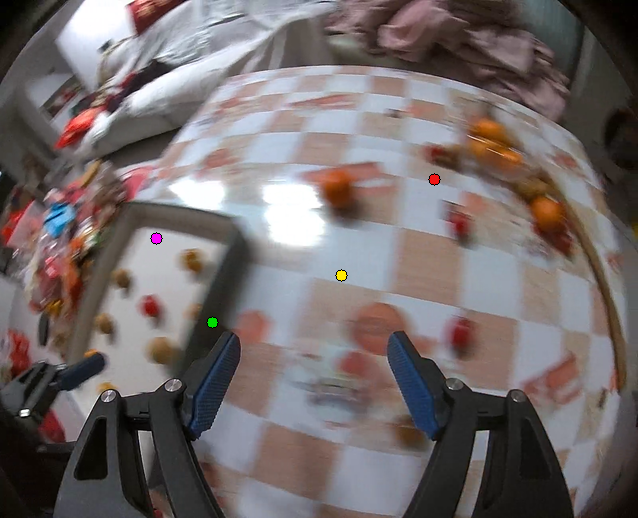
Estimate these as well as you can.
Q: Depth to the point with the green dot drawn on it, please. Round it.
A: Around 20 cm.
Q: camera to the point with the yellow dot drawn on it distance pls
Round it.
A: The point with the yellow dot drawn on it sits about 21 cm away.
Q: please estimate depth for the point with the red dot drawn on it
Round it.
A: Depth: 23 cm.
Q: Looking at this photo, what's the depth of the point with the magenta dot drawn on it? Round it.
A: Estimated at 26 cm.
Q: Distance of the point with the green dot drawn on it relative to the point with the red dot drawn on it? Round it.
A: Estimated: 26 cm.
